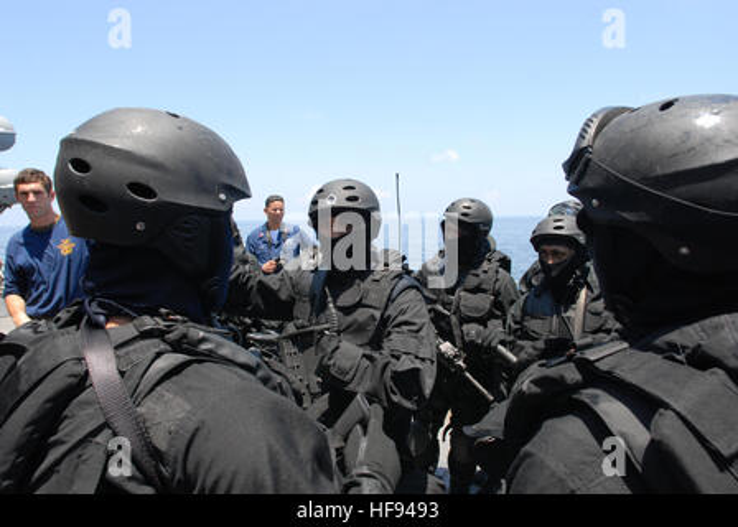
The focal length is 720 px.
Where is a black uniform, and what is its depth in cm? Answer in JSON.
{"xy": [476, 341], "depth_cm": 270.5}
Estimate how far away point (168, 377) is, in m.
0.941
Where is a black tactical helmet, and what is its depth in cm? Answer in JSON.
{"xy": [144, 175], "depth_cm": 106.2}
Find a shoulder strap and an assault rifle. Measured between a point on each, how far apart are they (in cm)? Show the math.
Shoulder strap: at (117, 401), depth ~ 90.9 cm
Assault rifle: at (493, 349), depth ~ 263.6 cm
Gap across the image ~ 78.6 cm
Depth gap = 263.6 - 90.9 = 172.7 cm
Straight-line distance = sqrt(gap across the image**2 + depth gap**2) = sqrt(78.6**2 + 172.7**2) = 189.7 cm
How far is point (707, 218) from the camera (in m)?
0.951
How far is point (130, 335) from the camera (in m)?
0.986
